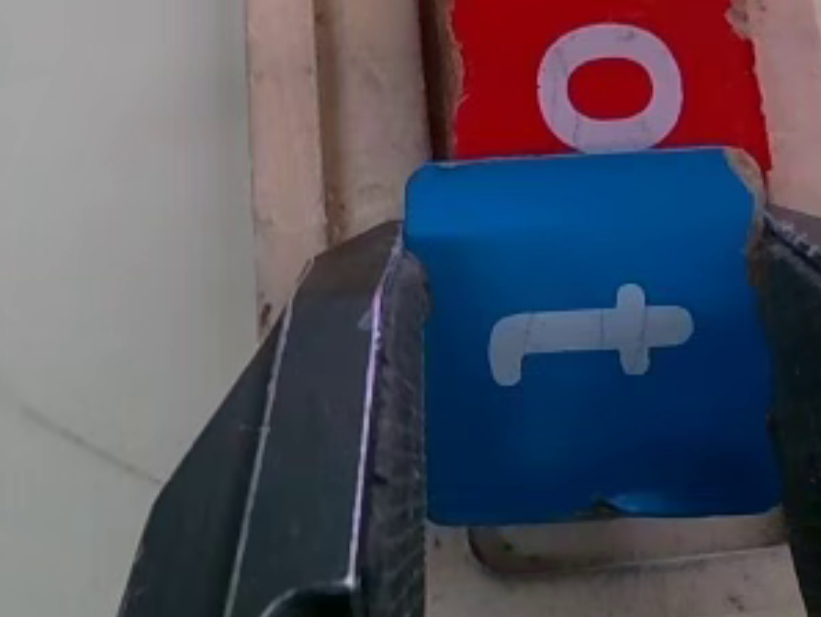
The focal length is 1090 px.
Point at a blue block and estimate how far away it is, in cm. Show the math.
Pixel: (566, 260)
Edge pixels: (578, 158), (602, 512)
Apparent size = √((602 - 578)² + (512 - 158)²) = 355 px
Physical size ≈ 3.1 cm
Depth = focal length · physical size / apparent size = 1090 · 3.1 / 355 = 9.5 cm
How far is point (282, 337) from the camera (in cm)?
7.6
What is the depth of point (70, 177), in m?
0.115
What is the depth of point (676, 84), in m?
0.106
